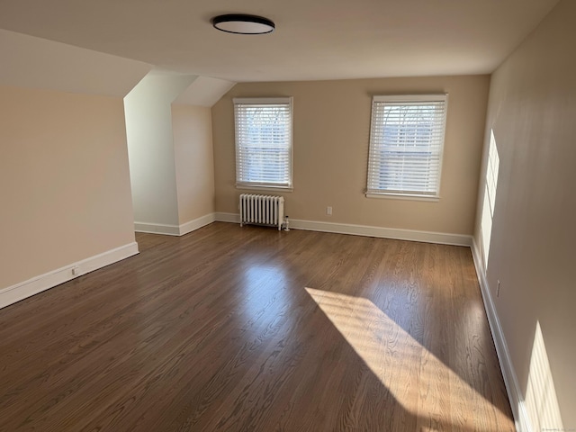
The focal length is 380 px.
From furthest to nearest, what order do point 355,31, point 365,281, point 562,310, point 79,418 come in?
point 365,281 → point 355,31 → point 79,418 → point 562,310

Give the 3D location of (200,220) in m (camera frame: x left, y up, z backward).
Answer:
(1.42, -0.07, -6.07)

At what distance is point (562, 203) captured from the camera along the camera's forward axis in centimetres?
165

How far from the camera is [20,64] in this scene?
302cm

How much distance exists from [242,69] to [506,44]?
2694 mm

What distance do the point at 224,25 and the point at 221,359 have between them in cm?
220

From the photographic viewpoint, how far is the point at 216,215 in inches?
256

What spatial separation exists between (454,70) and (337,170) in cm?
200

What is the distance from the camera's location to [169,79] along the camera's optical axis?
512cm

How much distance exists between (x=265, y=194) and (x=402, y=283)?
2.92 metres

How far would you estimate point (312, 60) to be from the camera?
147 inches

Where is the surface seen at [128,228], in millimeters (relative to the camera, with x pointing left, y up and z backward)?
(1992, -152, -4680)

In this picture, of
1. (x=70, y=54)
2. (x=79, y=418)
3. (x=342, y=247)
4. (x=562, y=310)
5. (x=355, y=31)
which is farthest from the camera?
(x=342, y=247)

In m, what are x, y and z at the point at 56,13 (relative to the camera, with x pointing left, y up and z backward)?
(1.38, 1.20, -2.23)

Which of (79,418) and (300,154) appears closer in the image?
(79,418)

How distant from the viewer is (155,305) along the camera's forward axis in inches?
133

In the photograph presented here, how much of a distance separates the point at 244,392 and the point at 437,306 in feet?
6.47

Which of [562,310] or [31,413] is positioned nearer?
[562,310]

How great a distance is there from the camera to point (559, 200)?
5.59 ft

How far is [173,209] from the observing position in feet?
18.1

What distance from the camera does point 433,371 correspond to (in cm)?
246

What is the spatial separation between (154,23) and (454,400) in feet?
9.78
